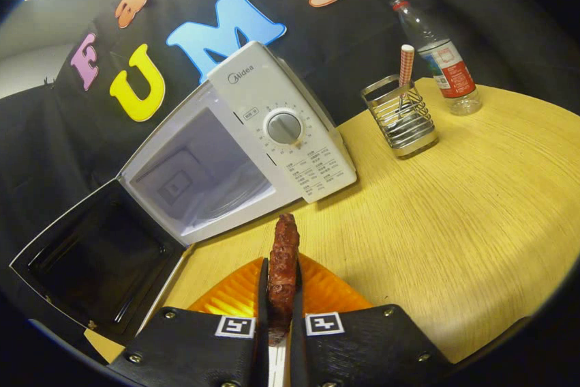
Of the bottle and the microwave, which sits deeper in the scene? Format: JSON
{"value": "microwave"}
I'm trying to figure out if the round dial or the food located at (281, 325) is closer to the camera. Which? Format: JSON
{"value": "food"}
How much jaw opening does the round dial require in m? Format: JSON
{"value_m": 0.04}
